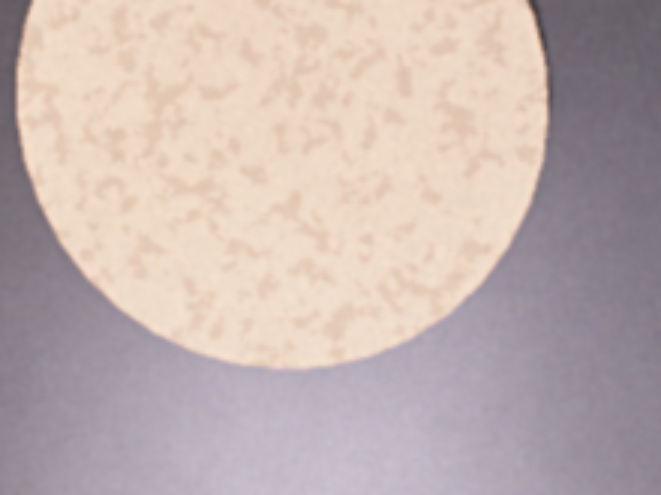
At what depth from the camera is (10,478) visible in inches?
7.85

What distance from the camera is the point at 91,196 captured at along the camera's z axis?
178 millimetres

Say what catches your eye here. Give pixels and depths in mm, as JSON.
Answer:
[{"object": "coaster", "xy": [283, 97], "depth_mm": 168}]

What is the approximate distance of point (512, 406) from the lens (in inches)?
7.09

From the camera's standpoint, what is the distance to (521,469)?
18.3 cm
